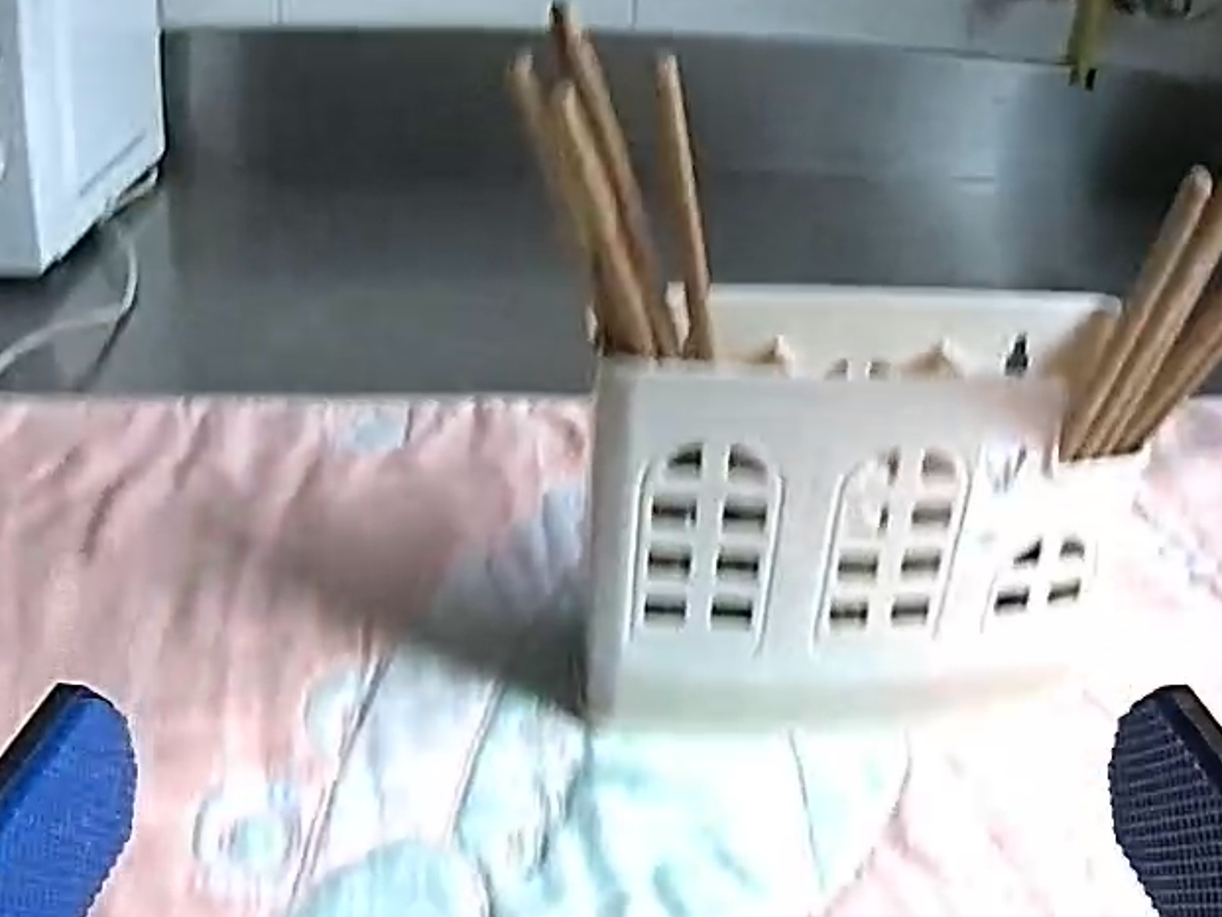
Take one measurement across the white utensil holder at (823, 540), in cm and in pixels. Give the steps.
Real size ≈ 15.4 cm
Edge pixels: (862, 719), (867, 290)
Size in pixels = √((867 − 862)² + (719 − 290)²) = 429 px
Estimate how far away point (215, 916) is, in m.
0.323
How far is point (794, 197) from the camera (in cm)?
108.4
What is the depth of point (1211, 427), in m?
0.645
